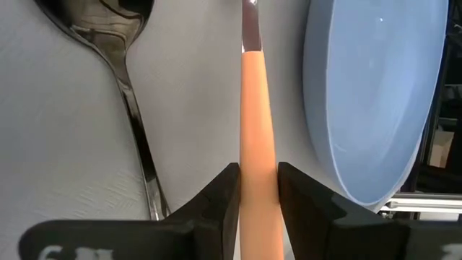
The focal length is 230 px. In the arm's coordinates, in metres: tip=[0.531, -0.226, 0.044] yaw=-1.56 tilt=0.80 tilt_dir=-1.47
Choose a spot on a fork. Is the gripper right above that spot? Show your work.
Fork: pixel (258, 123)
Spot straight below the gripper: (215, 157)
Gap right in the picture: about -0.006 m (measured parallel to the ground, though from here the point appears right of the landing spot)
Gap up in the picture: about 0.025 m
Picture right, in the arm's axes = (cos(yaw), sin(yaw)) = (cos(-1.56), sin(-1.56)) = (0.011, -1.000)
Picture up, in the arm's axes = (-sin(yaw), cos(yaw)) = (1.000, 0.011)
Move = gap right * picture right + gap up * picture up = -0.006 * (0.011, -1.000) + 0.025 * (1.000, 0.011) = (0.025, 0.006) m
New position = tip + move = (0.531, -0.226) + (0.025, 0.006) = (0.556, -0.220) m
Length of the move = sqrt(0.025^2 + 0.006^2) = 0.026 m
Lined up (within 0.02 m)? 0.026 >= 0.02, so no
